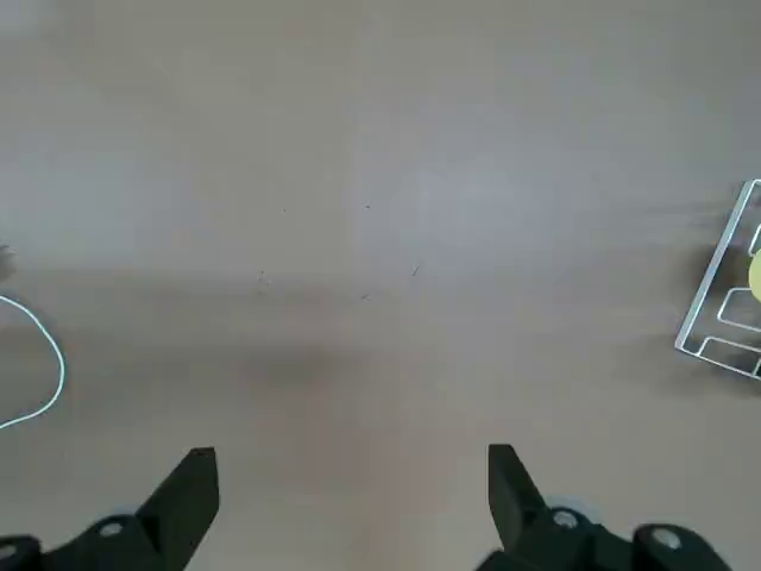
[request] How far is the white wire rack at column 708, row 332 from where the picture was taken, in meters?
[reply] 0.58
